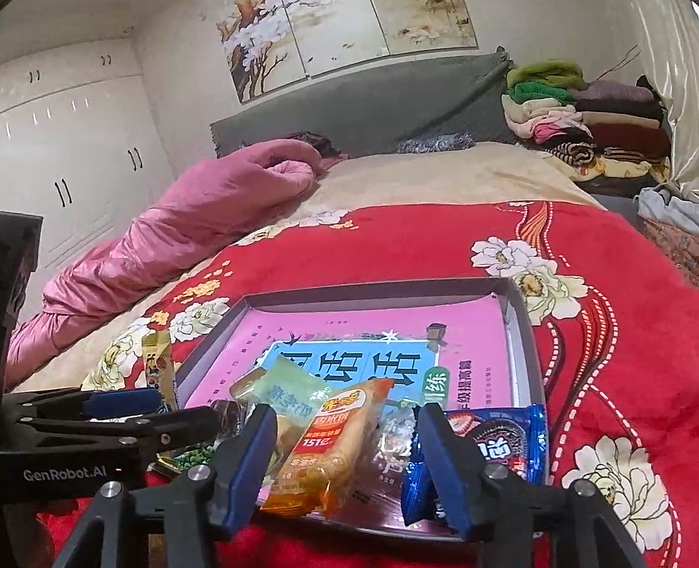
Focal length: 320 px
As for point <342, 247> and point <276, 141>, the farther away is point <276, 141>.
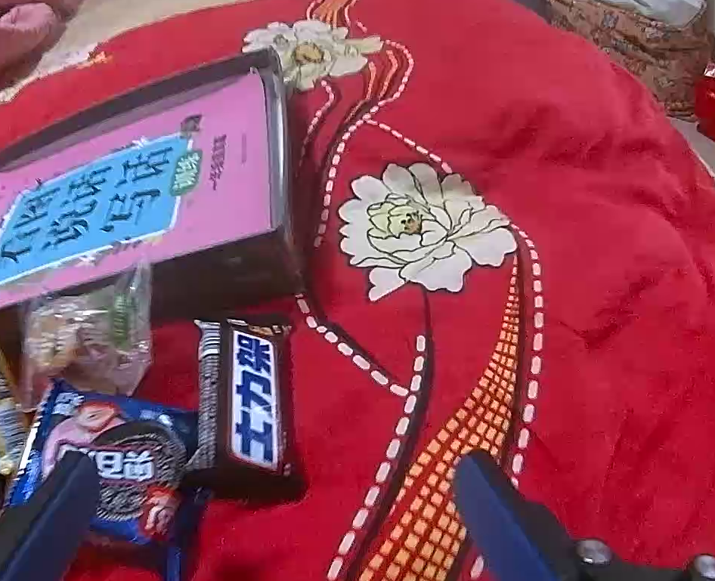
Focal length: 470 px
As for point <132, 528> and point <22, 404>, the farther away is point <22, 404>.
